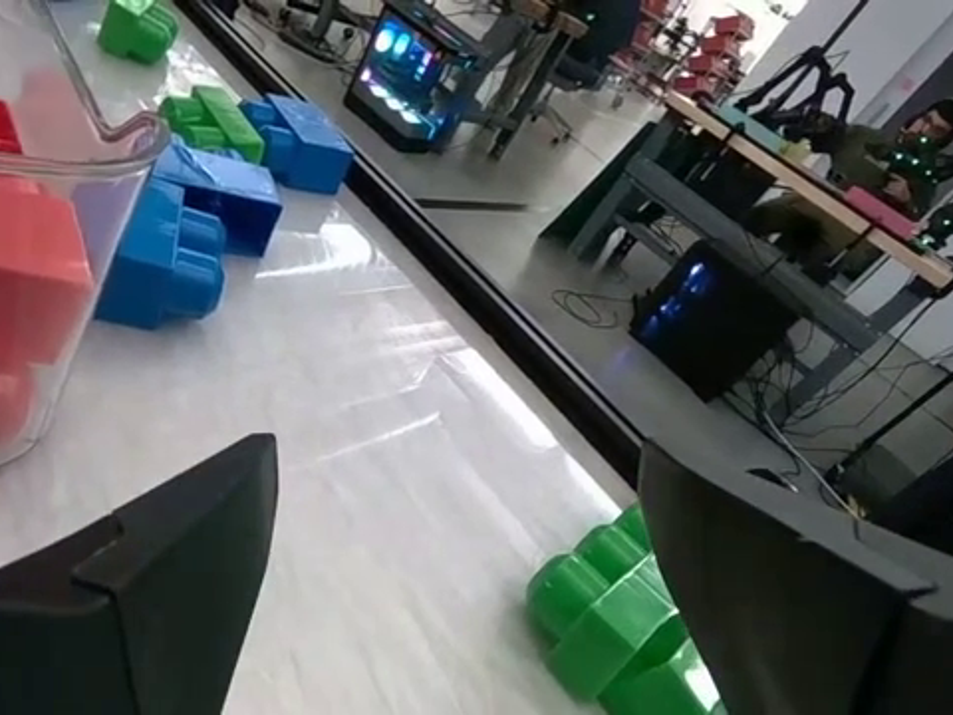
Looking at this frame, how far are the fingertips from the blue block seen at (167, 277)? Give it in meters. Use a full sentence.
Right now, the blue block seen at (167, 277) is 0.174 m from the gripper tips.
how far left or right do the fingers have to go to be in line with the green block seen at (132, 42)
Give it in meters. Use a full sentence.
To line the gripper up with the green block seen at (132, 42), it needs to move 0.196 m left.
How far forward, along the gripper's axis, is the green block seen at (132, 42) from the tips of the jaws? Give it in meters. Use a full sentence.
Along where the gripper points, the separation between its tips and the green block seen at (132, 42) is 0.386 m.
